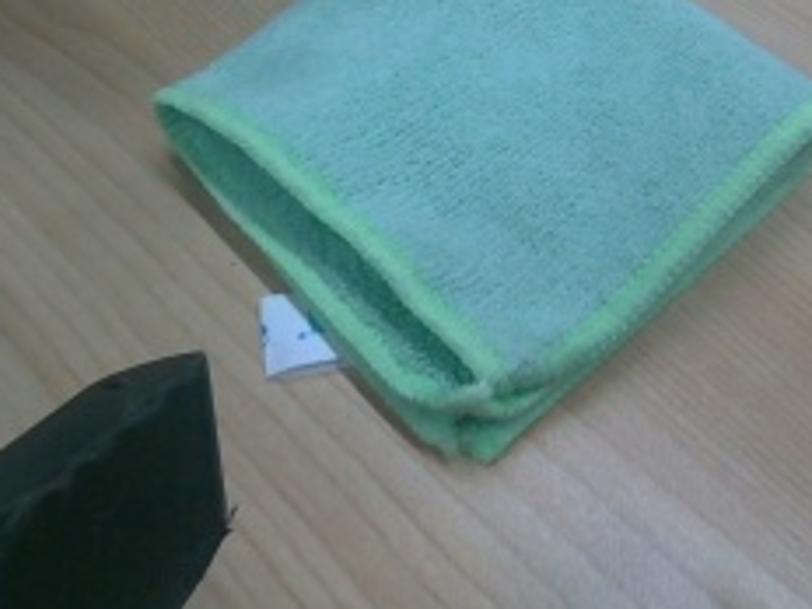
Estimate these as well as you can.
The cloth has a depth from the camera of 17.2 cm.
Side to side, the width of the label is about 1.3 cm.
